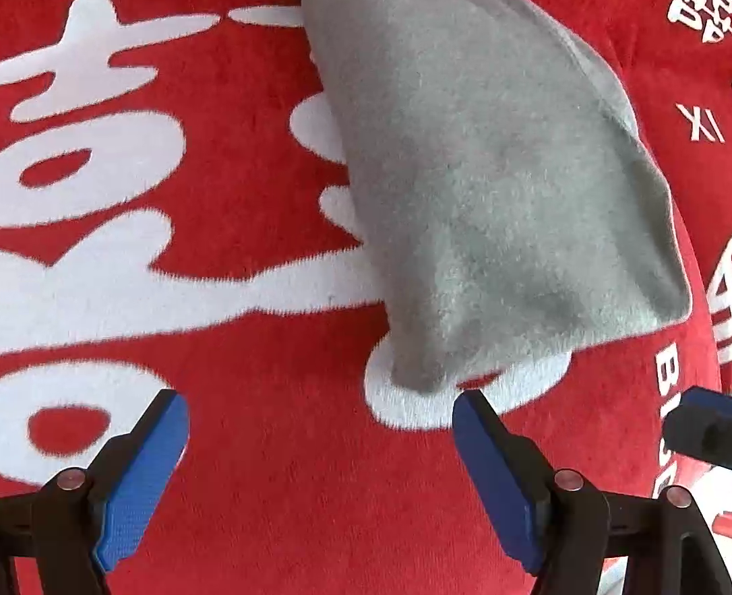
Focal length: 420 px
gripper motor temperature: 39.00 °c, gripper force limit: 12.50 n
I'd like the distance from the camera to the point at (x=583, y=448). Tell me briefly. The camera is 8.4 inches from the point at (x=583, y=448).
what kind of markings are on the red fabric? it has big white character-like shapes and some smaller white lettering.
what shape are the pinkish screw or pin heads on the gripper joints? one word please round
From this vantage point, how far off is the point at (x=466, y=287)? Tell me briefly. Somewhere near 6.2 inches.
Let me know the depth of the point at (x=335, y=211). Tell me briefly. Around 7.9 inches.
Next: depth of the point at (x=167, y=141) minus depth of the folded grey garment seen at (x=478, y=162). Tell me briefly. Something like 1.0 inches.
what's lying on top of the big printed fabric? a piece of plain grey cloth is lying on top of it.
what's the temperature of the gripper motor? the gripper motor is at 39.00 °c.
